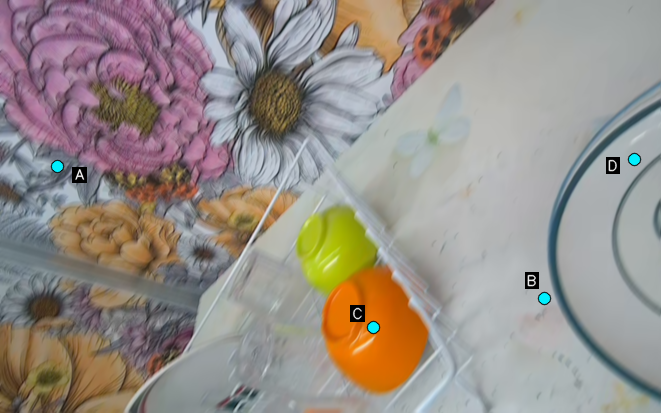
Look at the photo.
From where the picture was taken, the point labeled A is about 67 cm away.
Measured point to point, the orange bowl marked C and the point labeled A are 65 cm apart.
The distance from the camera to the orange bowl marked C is 29 cm.
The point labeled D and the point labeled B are 11 cm apart.
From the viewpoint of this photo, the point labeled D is 23 cm away.
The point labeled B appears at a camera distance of 26 cm.
